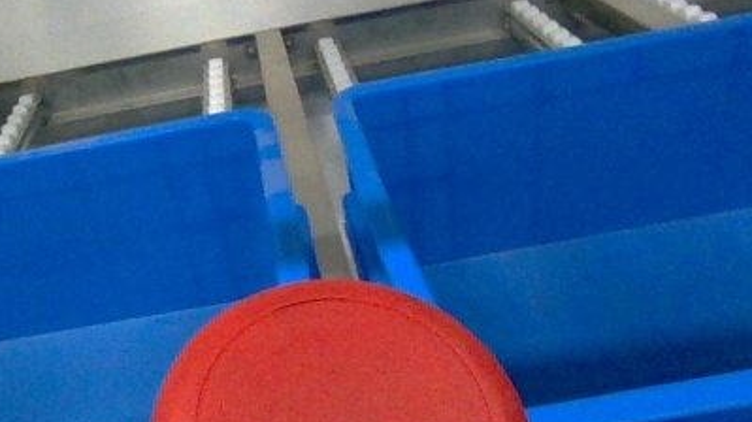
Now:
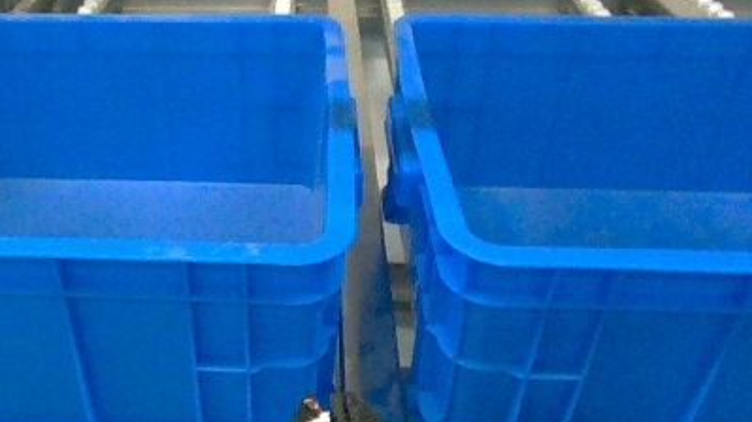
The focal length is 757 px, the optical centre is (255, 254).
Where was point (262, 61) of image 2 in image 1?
[192, 172]
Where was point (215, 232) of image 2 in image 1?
hidden
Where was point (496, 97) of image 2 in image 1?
[465, 158]
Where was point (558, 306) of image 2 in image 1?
out of view
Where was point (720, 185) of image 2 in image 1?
[735, 202]
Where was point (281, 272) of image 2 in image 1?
out of view
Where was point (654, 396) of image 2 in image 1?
out of view
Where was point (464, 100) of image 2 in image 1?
[430, 169]
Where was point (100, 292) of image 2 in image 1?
out of view
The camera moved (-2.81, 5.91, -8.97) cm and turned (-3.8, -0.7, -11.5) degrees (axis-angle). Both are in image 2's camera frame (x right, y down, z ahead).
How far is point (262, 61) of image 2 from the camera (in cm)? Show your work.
Match in image 1: (192, 172)
Lens distortion: small
Without the rotation = (192, 172) rotated by (3.8, 0.7, 11.5) degrees = (223, 111)
Shift in y = 111 − 61 = 50 px
Pixels from centre = 111 − 254 = -143 px
Depth = (focal length × move down − pixels from centre × move ahead) / shift = (757 × 5.91 − (-143) × (-8.97)) / 50 = (4473.87 − 1282.71) / 50 = 3191.16 / 50 = 63.8 cm
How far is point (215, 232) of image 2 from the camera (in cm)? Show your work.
Match in image 1: hidden, so can't triangulate
Depth ≈ 63.8 cm
